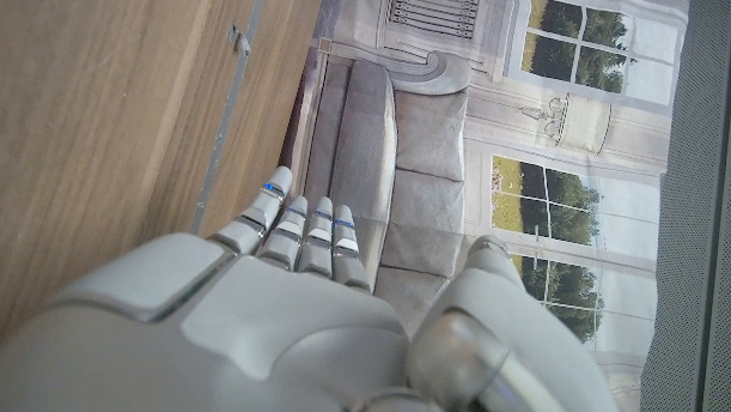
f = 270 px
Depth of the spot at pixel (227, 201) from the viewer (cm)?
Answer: 32.4 centimetres
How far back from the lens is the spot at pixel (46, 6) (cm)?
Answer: 10.2 centimetres
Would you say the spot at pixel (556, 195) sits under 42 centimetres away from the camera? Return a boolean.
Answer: False
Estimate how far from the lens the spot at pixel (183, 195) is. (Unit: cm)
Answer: 22.5 centimetres
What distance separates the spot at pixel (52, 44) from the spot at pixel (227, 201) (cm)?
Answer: 22.9 centimetres
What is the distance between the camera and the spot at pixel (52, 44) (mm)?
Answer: 107 millimetres
